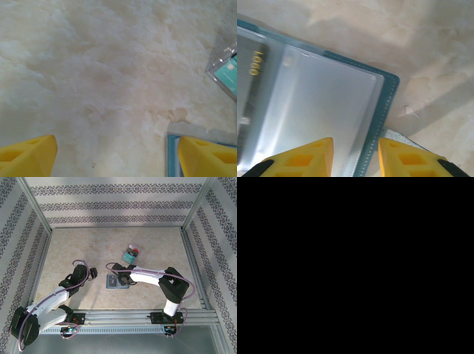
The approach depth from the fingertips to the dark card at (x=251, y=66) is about 0.020 m.
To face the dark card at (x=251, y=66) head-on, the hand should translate 0.066 m left and 0.046 m up.
